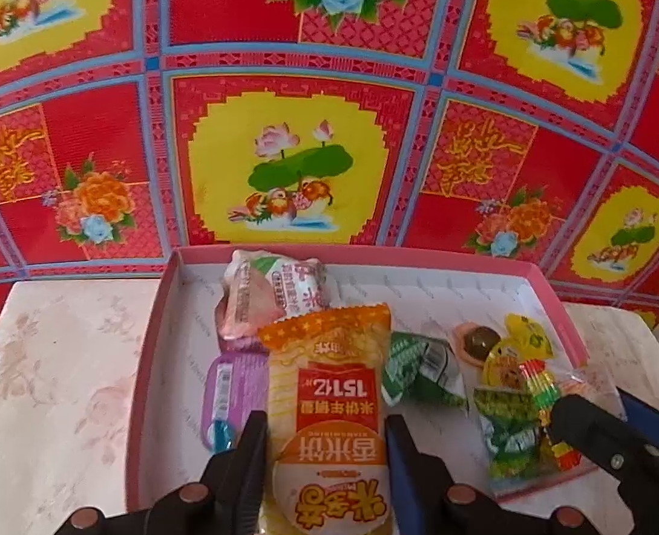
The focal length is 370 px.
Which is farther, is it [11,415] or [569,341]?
[569,341]

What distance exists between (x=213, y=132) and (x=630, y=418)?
0.831ft

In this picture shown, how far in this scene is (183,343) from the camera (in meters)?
0.21

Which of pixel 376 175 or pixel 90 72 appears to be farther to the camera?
pixel 376 175

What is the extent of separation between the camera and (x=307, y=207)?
23.1 centimetres

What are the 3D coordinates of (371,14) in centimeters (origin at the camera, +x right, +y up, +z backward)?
(2.1, 12.8, -15.3)

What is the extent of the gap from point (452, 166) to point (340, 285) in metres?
0.11

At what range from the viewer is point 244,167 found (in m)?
0.21

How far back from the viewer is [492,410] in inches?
7.00

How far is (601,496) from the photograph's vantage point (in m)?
0.16

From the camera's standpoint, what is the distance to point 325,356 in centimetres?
12.0

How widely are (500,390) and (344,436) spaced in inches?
5.38

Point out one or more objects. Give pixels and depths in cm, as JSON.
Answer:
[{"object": "table", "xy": [54, 399], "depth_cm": 16.8}, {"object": "purple pack", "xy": [233, 393], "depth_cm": 17.3}, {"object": "pink pouch", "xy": [272, 296], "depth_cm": 21.1}, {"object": "red patterned sheet", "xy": [290, 97], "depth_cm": 18.2}, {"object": "orange rice-cracker pack", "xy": [327, 435], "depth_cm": 9.9}, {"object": "pink-rimmed shallow box", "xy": [145, 375], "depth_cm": 16.8}]

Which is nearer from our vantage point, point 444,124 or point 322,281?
point 444,124

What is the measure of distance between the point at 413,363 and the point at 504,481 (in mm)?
80

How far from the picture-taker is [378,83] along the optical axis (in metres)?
0.18

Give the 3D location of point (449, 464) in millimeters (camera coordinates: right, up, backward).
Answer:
(69, -107, -177)

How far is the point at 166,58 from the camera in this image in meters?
0.15
